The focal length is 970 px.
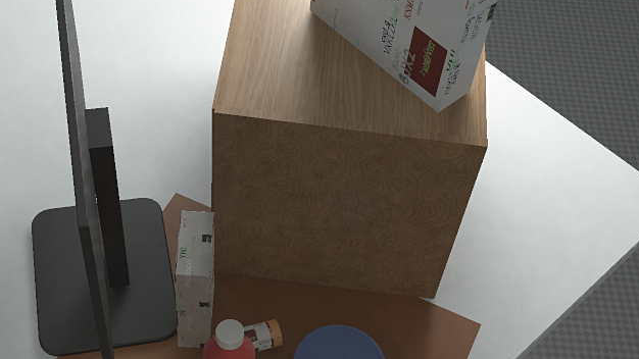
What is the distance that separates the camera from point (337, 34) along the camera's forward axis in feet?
3.637

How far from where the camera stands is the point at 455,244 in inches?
51.83

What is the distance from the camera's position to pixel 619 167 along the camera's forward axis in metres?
1.430

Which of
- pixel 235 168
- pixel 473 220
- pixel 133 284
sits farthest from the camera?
pixel 473 220

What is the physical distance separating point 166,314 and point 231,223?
0.143 meters

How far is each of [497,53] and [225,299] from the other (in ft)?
6.188

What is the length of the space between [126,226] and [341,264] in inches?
11.46

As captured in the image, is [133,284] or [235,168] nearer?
[235,168]

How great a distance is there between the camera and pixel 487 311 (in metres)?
1.254

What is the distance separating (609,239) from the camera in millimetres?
1346

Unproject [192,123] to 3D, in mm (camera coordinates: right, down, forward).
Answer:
(-184, -81, 1409)

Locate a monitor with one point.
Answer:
(59,241)

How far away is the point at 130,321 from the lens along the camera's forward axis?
46.65 inches

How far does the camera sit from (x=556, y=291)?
1.284 m

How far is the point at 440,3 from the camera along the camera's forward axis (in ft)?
3.135

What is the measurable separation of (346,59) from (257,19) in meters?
0.115

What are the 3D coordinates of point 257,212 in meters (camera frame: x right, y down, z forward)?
(-0.073, 0.039, 1.146)
